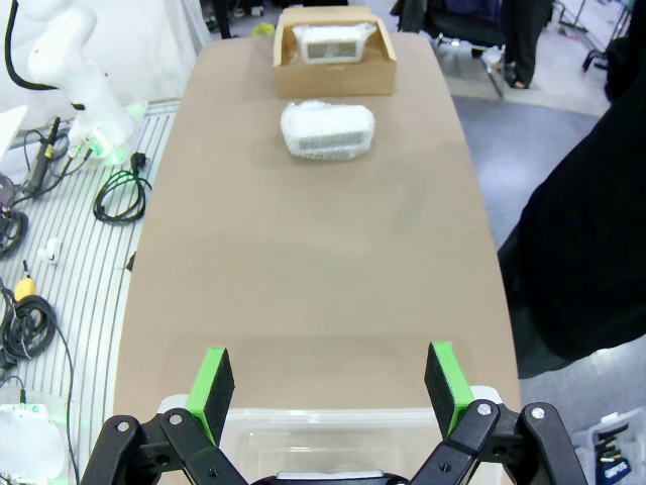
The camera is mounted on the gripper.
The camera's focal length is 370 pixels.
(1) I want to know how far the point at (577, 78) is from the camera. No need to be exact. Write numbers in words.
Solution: Two hundred twenty-six centimetres
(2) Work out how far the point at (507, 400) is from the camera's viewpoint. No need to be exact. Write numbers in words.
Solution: Forty-five centimetres
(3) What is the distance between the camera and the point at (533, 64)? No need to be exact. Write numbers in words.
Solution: One hundred ninety-eight centimetres
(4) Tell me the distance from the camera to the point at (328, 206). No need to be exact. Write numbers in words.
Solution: Sixty centimetres
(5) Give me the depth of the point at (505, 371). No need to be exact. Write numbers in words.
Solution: Forty-seven centimetres
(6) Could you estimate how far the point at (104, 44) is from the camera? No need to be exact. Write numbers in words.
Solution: One hundred forty-nine centimetres
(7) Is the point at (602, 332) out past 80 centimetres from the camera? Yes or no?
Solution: No
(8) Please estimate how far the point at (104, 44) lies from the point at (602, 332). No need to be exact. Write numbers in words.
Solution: Two hundred twenty-seven centimetres
